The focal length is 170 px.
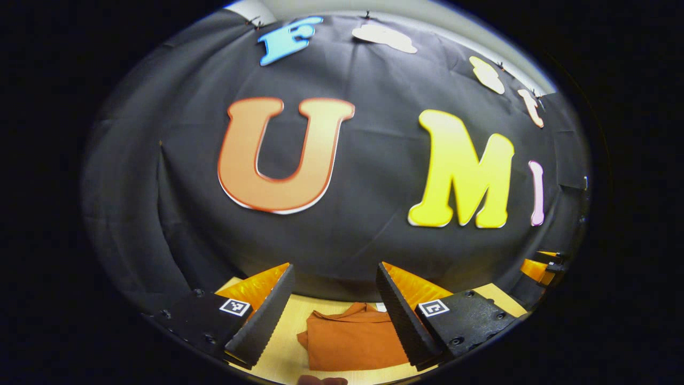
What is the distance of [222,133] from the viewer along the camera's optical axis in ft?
1.08

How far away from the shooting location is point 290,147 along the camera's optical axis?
33.8 cm

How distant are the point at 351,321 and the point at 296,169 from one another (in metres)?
0.46

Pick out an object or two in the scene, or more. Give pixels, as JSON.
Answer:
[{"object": "light wood table", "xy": [280, 355]}, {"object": "orange garment", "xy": [352, 337]}]

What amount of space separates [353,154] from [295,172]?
12.5cm

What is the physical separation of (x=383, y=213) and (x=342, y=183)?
10.5 cm

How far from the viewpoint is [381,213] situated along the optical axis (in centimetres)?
33.2

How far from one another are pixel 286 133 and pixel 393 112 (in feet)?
0.80

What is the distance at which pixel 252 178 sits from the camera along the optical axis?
1.102 feet

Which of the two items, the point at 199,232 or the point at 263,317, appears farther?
the point at 199,232

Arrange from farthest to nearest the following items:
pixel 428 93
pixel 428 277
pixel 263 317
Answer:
pixel 428 277, pixel 428 93, pixel 263 317

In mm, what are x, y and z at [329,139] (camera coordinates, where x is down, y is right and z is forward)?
(-134, -21, 333)

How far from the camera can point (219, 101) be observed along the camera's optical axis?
0.32 metres

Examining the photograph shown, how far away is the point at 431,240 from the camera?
0.33 meters

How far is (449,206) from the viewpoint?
32.3 centimetres

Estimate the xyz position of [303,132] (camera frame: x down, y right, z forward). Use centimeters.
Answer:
(-15.7, -7.7, 33.8)

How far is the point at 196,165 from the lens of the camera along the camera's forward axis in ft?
1.07

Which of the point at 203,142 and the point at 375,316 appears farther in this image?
the point at 375,316
